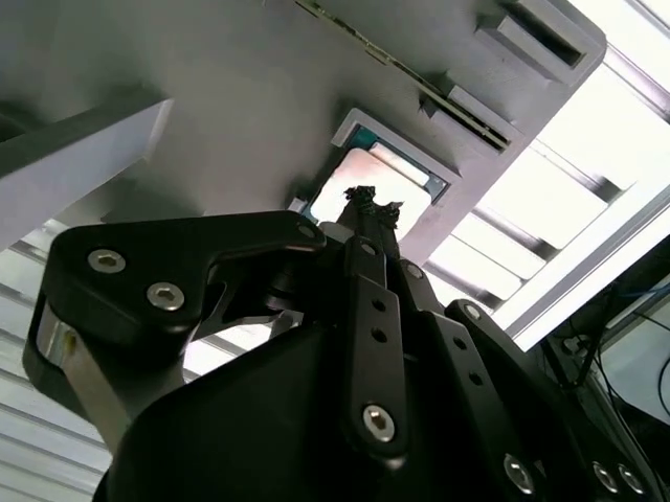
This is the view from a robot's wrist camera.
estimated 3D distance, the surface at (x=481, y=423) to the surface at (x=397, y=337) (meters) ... 0.022
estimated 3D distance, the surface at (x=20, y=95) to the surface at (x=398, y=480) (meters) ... 0.221
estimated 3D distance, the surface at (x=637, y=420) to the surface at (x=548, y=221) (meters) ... 1.653
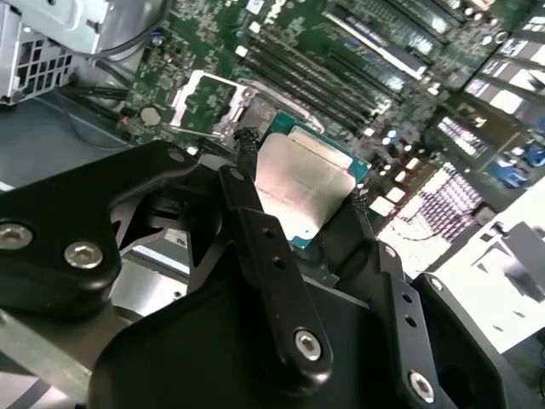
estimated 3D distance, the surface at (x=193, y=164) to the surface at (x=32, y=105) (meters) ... 0.320
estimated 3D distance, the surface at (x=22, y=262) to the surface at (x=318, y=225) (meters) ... 0.114
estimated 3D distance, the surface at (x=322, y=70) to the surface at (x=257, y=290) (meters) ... 0.299
